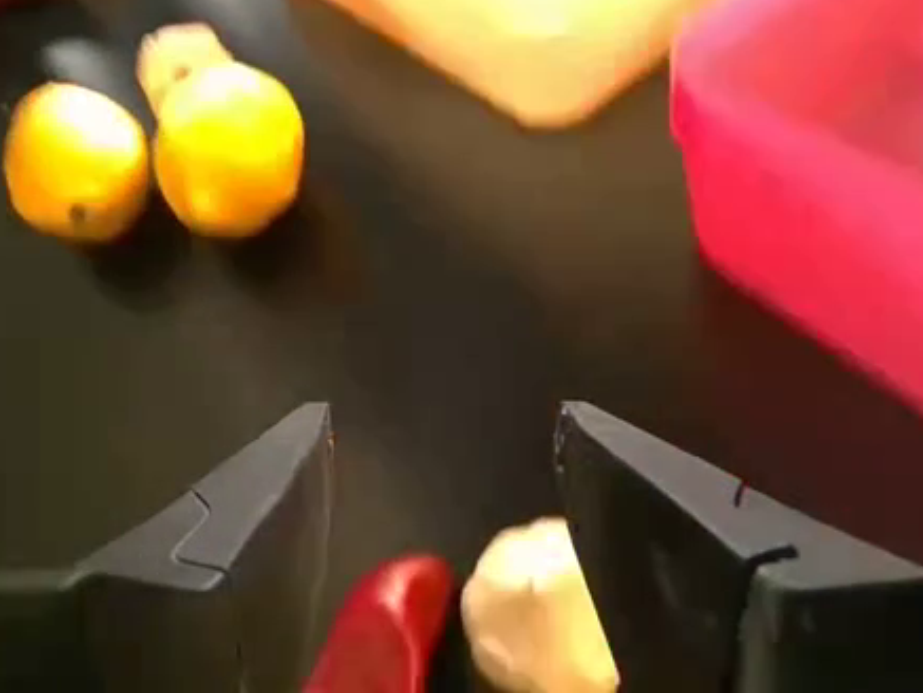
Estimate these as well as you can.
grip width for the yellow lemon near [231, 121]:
4.9 cm.
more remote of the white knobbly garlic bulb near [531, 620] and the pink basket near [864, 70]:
The pink basket.
